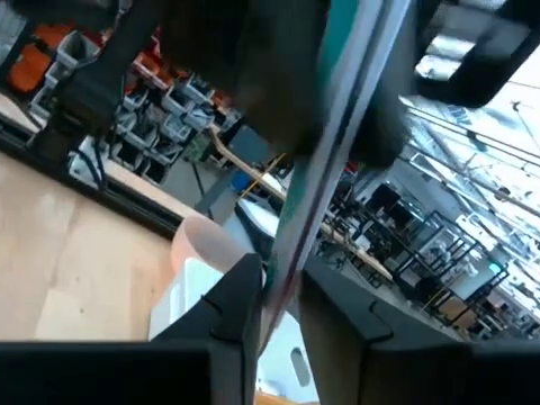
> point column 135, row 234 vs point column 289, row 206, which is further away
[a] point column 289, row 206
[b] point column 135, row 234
b
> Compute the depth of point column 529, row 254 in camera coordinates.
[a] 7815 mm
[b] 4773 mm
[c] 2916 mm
b
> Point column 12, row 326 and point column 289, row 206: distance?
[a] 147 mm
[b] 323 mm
b
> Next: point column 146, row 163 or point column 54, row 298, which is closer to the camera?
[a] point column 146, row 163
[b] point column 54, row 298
b
